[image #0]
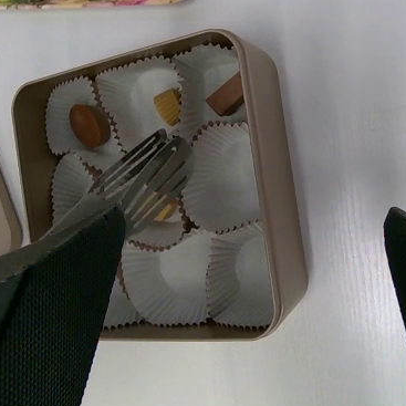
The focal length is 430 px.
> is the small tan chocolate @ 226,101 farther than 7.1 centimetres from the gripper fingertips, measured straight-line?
yes
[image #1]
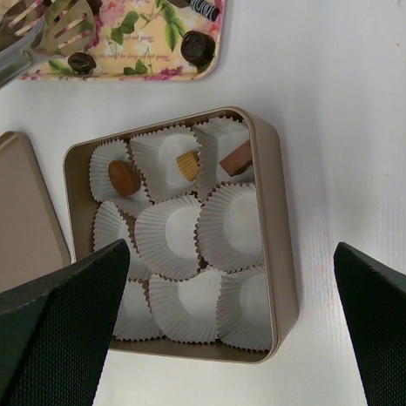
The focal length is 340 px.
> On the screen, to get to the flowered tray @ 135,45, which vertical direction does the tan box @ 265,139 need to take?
up
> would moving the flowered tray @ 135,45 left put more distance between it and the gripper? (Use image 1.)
yes
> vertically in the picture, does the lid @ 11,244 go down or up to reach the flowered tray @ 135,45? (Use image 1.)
up
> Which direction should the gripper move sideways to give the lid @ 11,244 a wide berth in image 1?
right
